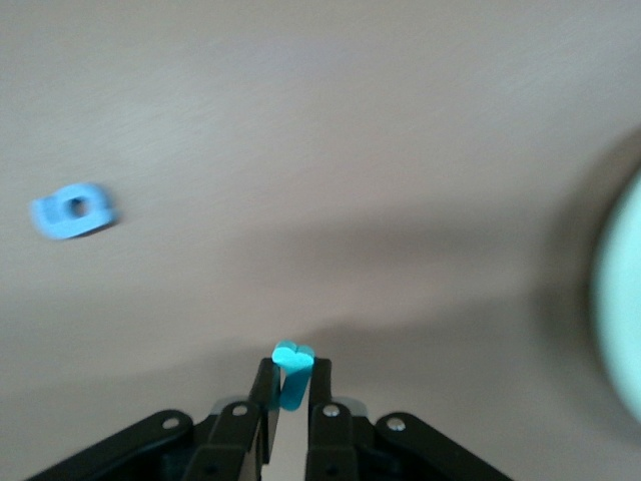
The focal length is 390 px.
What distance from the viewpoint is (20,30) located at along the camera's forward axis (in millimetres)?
186

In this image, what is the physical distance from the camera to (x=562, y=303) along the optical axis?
0.692ft

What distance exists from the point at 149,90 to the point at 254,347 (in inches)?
5.60

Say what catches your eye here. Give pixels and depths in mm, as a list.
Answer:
- small teal letter [292,373]: 150 mm

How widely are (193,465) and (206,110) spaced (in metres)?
0.16

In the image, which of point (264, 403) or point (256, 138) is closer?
point (264, 403)

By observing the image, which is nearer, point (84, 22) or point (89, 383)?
point (84, 22)

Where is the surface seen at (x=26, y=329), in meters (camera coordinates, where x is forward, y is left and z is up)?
(0.205, 0.158, -0.046)

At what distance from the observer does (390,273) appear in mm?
207

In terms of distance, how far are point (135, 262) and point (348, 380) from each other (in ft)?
0.43

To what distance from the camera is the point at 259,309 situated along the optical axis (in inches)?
8.17

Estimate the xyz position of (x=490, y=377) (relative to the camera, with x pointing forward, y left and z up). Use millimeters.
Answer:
(216, -94, -76)

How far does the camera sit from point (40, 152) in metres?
0.19

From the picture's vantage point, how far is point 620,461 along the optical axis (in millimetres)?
225

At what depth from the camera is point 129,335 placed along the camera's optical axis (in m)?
0.21

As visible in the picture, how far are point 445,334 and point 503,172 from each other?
0.300 feet

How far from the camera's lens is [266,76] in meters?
0.19
